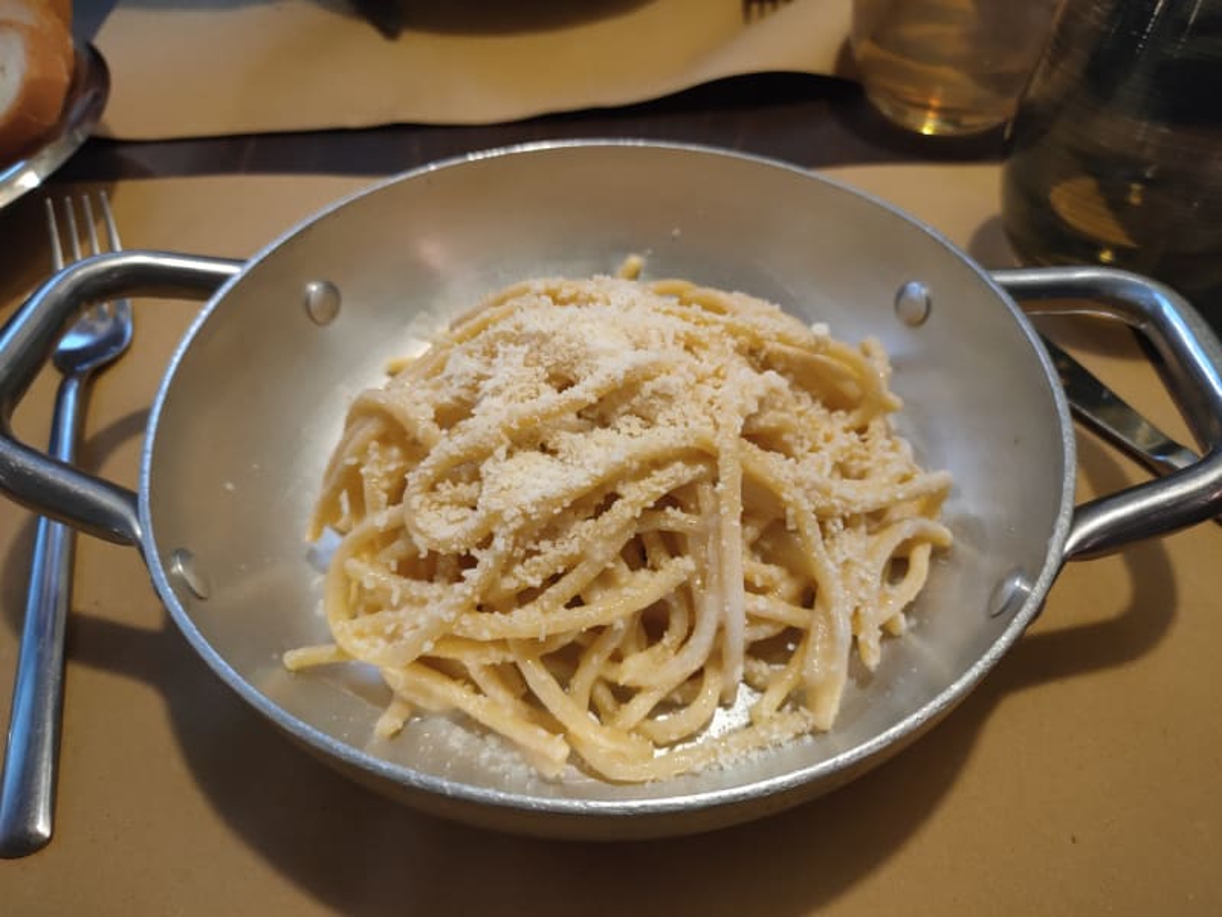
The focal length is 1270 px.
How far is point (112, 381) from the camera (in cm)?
36.4
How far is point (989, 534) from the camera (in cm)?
29.7
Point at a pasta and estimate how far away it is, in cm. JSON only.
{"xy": [625, 524], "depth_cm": 28.1}
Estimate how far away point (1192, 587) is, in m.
0.312
